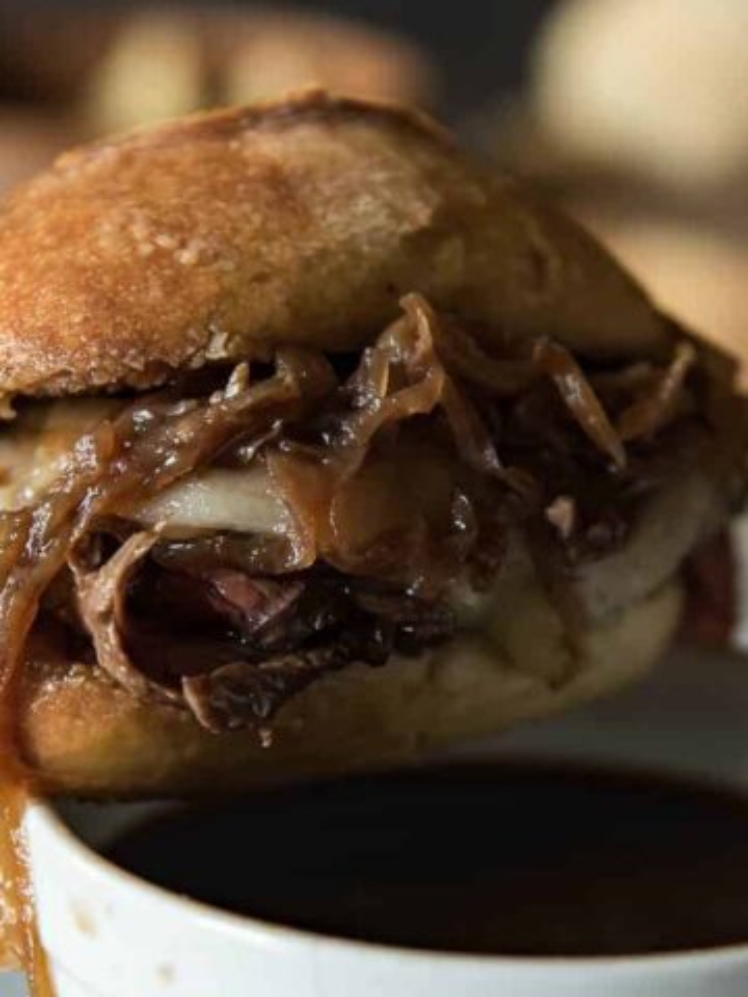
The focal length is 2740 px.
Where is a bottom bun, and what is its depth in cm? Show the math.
Position in the image: (323, 715)
Edge pixels: (30, 759), (665, 647)
Apparent size = sqrt((665 - 30)^2 + (759 - 647)^2) = 645 px
Actual size: about 9.1 cm
Depth = focal length * actual size / apparent size = 2740 * 9.1 / 645 = 38.7 cm
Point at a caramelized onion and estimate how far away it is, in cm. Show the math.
Position in the image: (580, 397)
Edge pixels: (541, 341), (624, 466)
Apparent size = sqrt((624 - 541)^2 + (466 - 341)^2) = 150 px
Actual size: about 2.2 cm
Depth = focal length * actual size / apparent size = 2740 * 2.2 / 150 = 40.2 cm
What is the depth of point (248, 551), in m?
0.375
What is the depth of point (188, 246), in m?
0.382
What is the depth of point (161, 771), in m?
0.382
